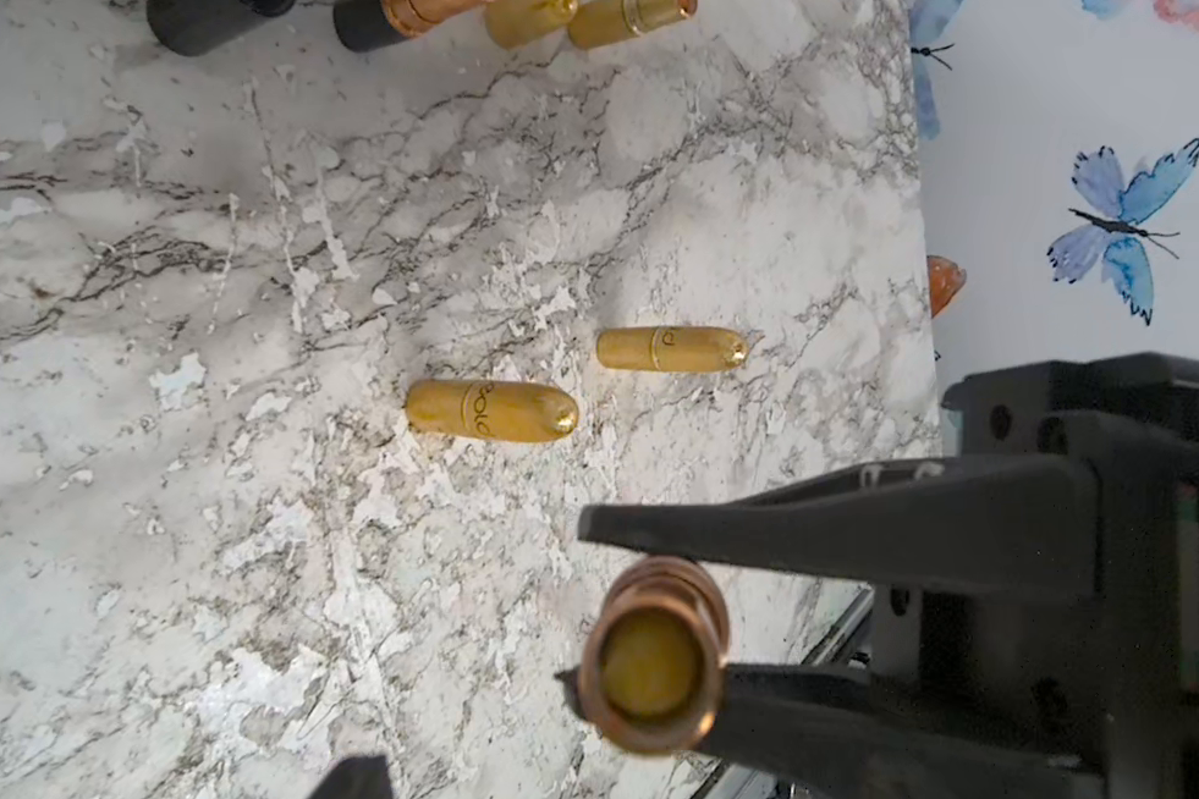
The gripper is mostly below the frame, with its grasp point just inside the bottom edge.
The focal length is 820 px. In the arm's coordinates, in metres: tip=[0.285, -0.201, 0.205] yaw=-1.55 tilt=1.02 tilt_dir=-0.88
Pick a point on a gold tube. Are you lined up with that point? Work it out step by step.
Gold tube: at (469, 409)
Where the gripper would land, going straight down: (50, 579)
Gap right in the picture ≈ 0.106 m
Gap up in the picture ≈ 0.040 m
Picture right, in the arm's axes = (cos(yaw), sin(yaw)) = (cos(-1.55), sin(-1.55)) = (0.021, -1.000)
Picture up, in the arm's axes = (-sin(yaw), cos(yaw)) = (1.000, 0.021)
Move = gap right * picture right + gap up * picture up = 0.106 * (0.021, -1.000) + 0.040 * (1.000, 0.021) = (0.042, -0.105) m
Goal = tip + move = (0.285, -0.201) + (0.042, -0.105) = (0.327, -0.306) m
Length of the move = sqrt(0.042^2 + (-0.105)^2) = 0.113 m
Lined up (within 0.02 m)? 0.113 >= 0.02, so no
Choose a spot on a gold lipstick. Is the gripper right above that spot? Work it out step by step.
Gold lipstick: at (649, 7)
Where the gripper would land, going straight down: (50, 579)
Gap right in the picture ≈ 0.185 m
Gap up in the picture ≈ 0.192 m
Picture right, in the arm's axes = (cos(yaw), sin(yaw)) = (cos(-1.55), sin(-1.55)) = (0.021, -1.000)
Picture up, in the arm's axes = (-sin(yaw), cos(yaw)) = (1.000, 0.021)
Move = gap right * picture right + gap up * picture up = 0.185 * (0.021, -1.000) + 0.192 * (1.000, 0.021) = (0.196, -0.181) m
Goal = tip + move = (0.285, -0.201) + (0.196, -0.181) = (0.481, -0.382) m
Length of the move = sqrt(0.196^2 + (-0.181)^2) = 0.267 m
Lined up (within 0.02 m)? 0.267 >= 0.02, so no
